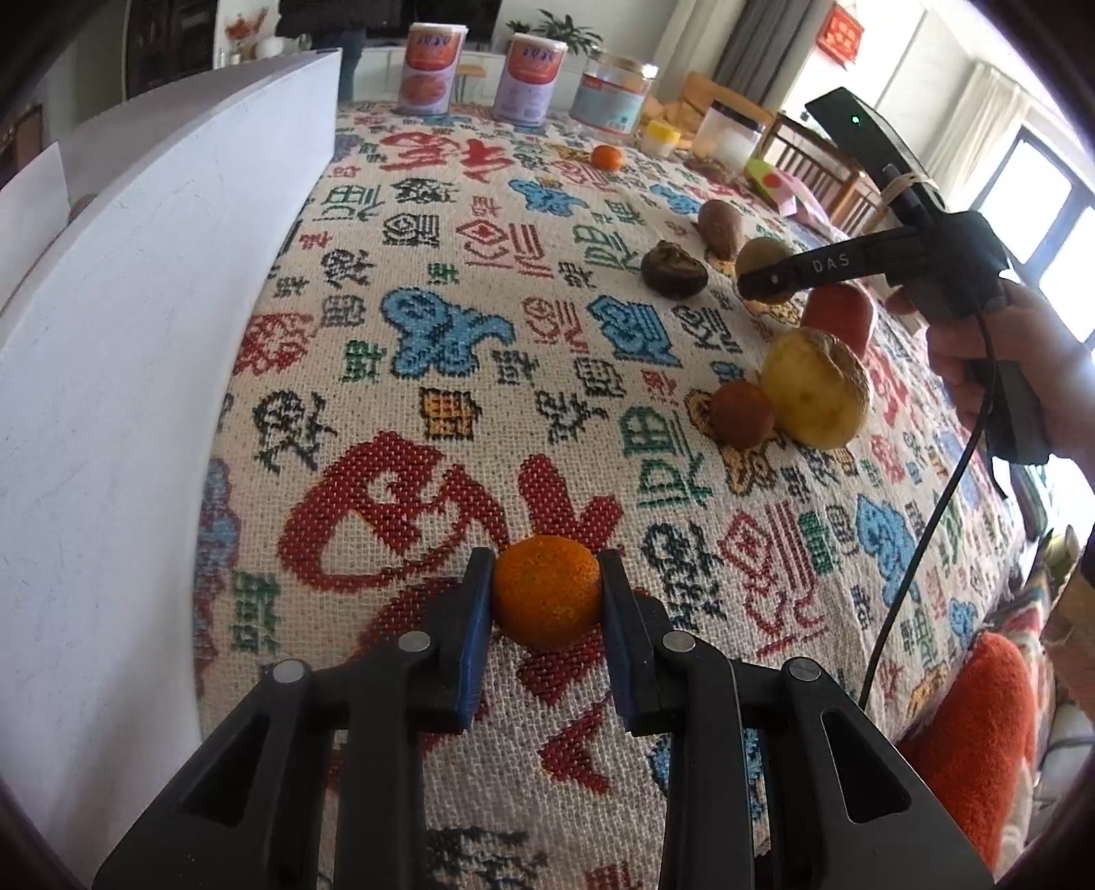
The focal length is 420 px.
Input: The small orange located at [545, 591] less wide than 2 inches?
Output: yes
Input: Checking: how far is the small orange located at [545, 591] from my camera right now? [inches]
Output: roughly 3.8 inches
